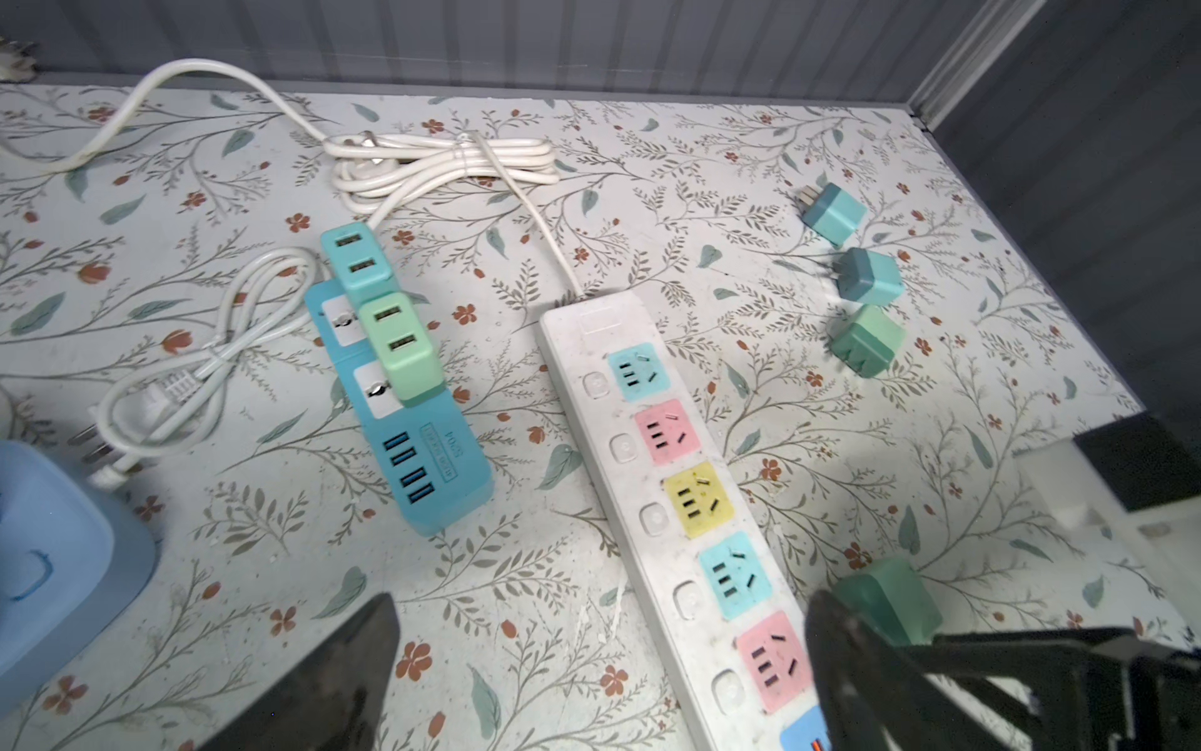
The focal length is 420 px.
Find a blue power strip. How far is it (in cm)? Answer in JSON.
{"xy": [435, 467], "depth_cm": 22.9}
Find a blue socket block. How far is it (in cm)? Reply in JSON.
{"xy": [640, 373], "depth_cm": 27.9}
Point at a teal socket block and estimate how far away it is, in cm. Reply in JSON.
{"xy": [869, 342], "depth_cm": 33.7}
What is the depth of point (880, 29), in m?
0.52
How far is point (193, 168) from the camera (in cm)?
31.8
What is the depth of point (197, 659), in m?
0.20
